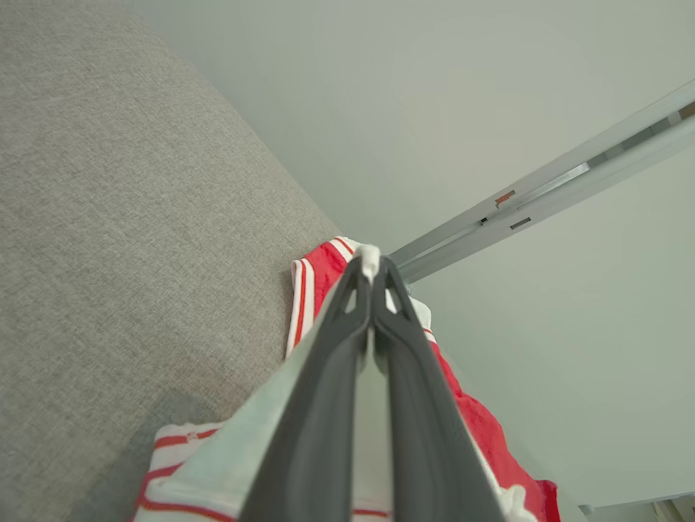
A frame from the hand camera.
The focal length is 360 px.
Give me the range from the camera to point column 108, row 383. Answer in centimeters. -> about 15.0 cm
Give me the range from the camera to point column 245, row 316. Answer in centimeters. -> about 21.7 cm
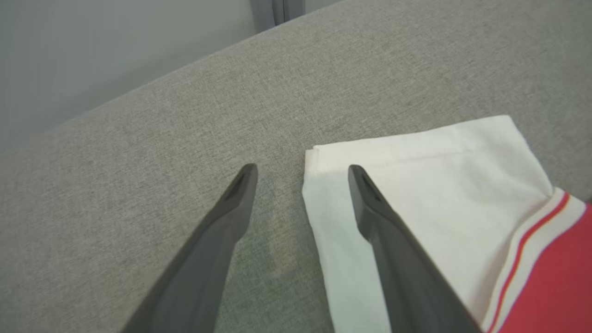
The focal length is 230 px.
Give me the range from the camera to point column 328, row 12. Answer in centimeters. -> about 18.8 cm
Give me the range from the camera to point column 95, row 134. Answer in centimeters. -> about 15.4 cm
